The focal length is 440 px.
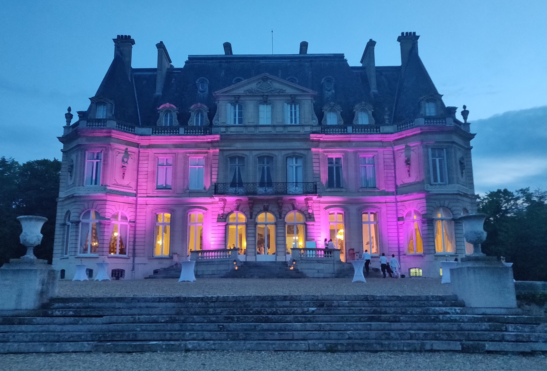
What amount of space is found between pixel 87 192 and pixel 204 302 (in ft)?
53.9

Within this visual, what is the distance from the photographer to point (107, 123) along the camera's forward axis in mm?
23969

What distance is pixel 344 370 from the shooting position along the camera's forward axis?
6.43 metres

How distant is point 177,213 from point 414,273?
13390 mm

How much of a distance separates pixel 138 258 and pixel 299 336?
1827 centimetres

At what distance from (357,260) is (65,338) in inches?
409

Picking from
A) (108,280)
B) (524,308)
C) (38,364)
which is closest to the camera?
(38,364)

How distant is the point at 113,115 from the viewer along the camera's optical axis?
24.7m

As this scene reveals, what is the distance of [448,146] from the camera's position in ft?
77.8

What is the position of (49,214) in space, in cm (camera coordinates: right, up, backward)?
(-1472, -193, -2870)

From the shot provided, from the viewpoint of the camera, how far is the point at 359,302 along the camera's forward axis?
29.8 ft

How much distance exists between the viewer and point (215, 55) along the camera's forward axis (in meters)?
29.8

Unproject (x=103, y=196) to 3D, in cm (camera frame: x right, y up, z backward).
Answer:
(-893, -60, -2303)

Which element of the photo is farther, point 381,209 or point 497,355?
point 381,209

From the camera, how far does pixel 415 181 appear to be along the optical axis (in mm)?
23766

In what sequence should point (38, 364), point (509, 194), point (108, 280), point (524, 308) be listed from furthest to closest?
point (509, 194) → point (108, 280) → point (524, 308) → point (38, 364)

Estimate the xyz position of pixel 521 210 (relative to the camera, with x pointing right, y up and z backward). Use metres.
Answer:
(17.28, -1.75, -30.53)

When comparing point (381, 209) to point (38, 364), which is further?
point (381, 209)

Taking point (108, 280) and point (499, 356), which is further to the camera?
point (108, 280)

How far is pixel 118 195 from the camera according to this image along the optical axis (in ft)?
77.9

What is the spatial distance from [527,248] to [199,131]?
64.3ft

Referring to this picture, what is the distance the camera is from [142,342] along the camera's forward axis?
7.54 m

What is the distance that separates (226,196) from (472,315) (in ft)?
55.9
